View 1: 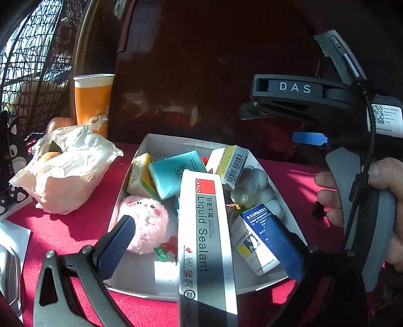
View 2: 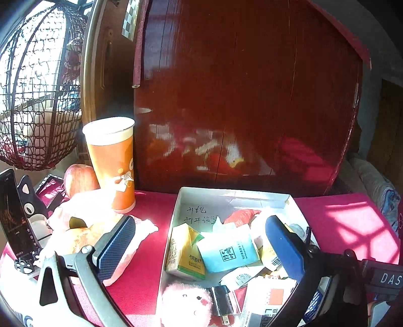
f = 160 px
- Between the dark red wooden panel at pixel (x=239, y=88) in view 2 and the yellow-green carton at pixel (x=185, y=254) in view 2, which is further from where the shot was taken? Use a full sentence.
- Looking at the yellow-green carton at pixel (x=185, y=254) in view 2 and the dark red wooden panel at pixel (x=239, y=88) in view 2, the one further back is the dark red wooden panel.
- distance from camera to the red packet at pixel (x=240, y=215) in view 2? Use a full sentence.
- The red packet at pixel (x=240, y=215) in view 2 lies at roughly 10.3 inches from the camera.
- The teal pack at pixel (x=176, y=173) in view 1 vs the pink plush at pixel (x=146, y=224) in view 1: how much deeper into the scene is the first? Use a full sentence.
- Behind the pink plush at pixel (x=146, y=224) in view 1, at a greater camera distance, sits the teal pack at pixel (x=176, y=173) in view 1, by 2.1 inches.
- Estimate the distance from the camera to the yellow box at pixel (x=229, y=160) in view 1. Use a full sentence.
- Along the camera's viewing axis, the yellow box at pixel (x=229, y=160) in view 1 is 7.7 inches out.
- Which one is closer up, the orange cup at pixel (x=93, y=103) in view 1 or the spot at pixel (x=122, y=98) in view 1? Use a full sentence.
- When the orange cup at pixel (x=93, y=103) in view 1 and the spot at pixel (x=122, y=98) in view 1 are compared by distance to the camera, the closer is the orange cup at pixel (x=93, y=103) in view 1.
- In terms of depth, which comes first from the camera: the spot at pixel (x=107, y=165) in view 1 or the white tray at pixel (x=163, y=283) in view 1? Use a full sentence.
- Looking at the spot at pixel (x=107, y=165) in view 1 and the white tray at pixel (x=163, y=283) in view 1, what sits nearer the lens is the white tray at pixel (x=163, y=283) in view 1.
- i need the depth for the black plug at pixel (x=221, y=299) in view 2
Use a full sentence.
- The black plug at pixel (x=221, y=299) in view 2 sits 5.4 inches from the camera.
